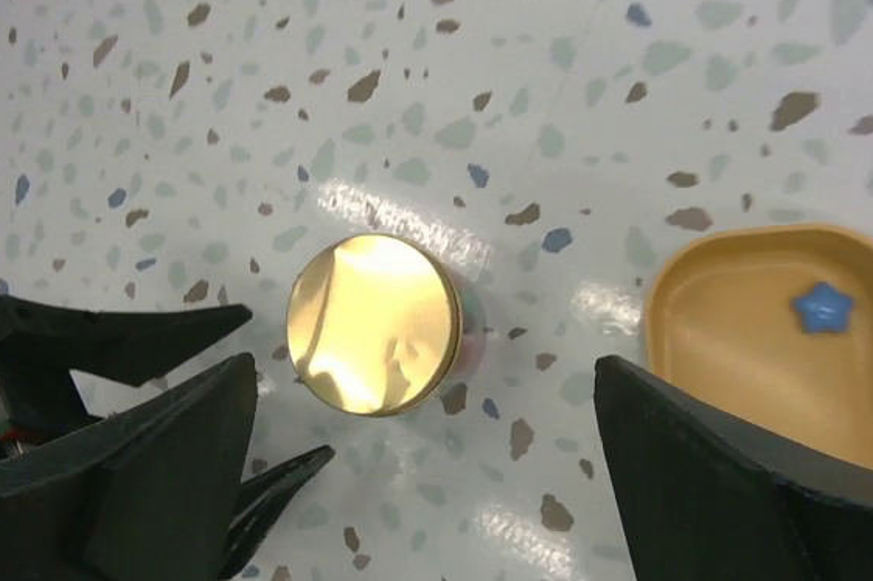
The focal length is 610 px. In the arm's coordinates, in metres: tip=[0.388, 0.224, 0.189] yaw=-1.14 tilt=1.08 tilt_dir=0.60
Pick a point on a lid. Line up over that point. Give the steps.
Lid: pixel (373, 322)
Going straight down, the gripper lands at: (529, 387)
Gap right in the picture ≈ -0.058 m
Gap up in the picture ≈ 0.028 m
Picture right, in the arm's axes = (cos(yaw), sin(yaw)) = (cos(-1.14), sin(-1.14)) = (0.418, -0.909)
Picture up, in the arm's axes = (-sin(yaw), cos(yaw)) = (0.909, 0.418)
Move = gap right × picture right + gap up × picture up = -0.058 × (0.418, -0.909) + 0.028 × (0.909, 0.418) = (0.001, 0.064) m
Goal = tip + move = (0.388, 0.224) + (0.001, 0.064) = (0.389, 0.288) m
Length of the move = √(0.001² + 0.064²) = 0.064 m
Already lined up (within 0.02 m)? 0.064 ≥ 0.02, so no
